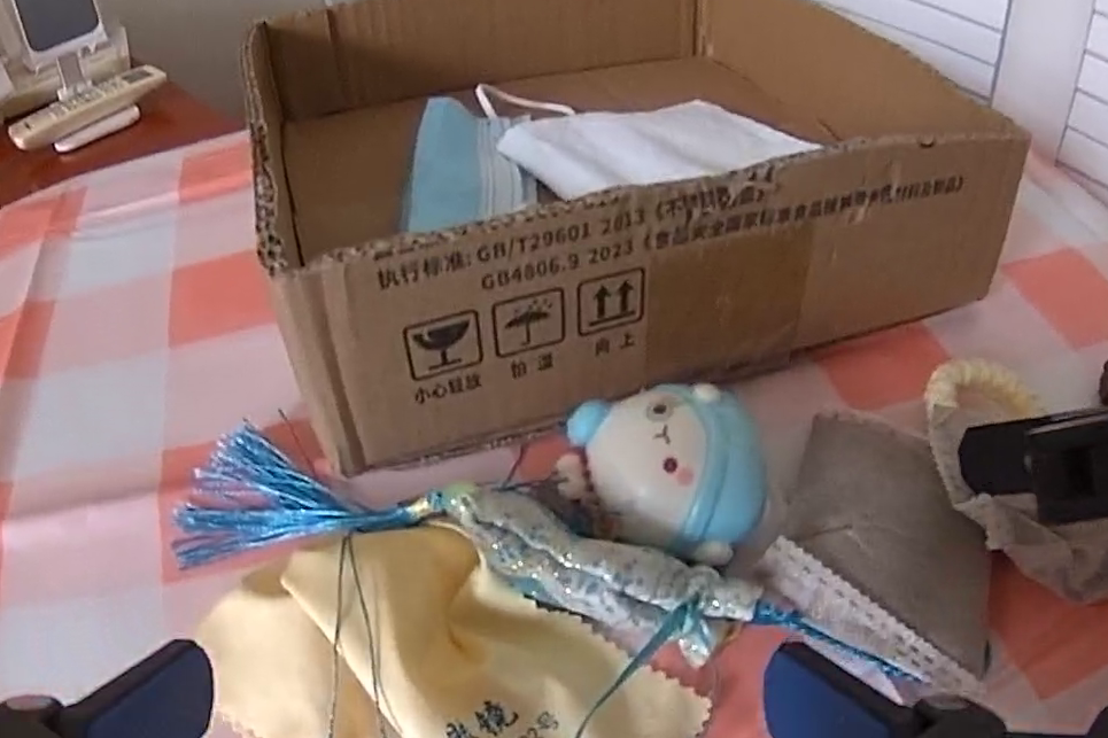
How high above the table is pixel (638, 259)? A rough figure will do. about 2in
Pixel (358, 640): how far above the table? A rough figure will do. about 1in
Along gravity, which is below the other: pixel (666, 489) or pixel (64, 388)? pixel (64, 388)
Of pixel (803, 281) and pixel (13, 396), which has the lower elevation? pixel (13, 396)
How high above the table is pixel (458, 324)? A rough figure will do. about 2in
